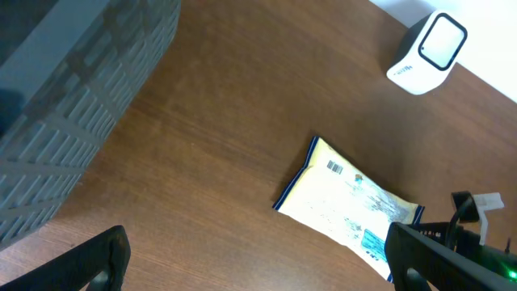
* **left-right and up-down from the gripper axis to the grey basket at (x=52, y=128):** 13.9 centimeters left, 0.5 centimeters up
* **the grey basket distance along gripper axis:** 9.2 centimeters
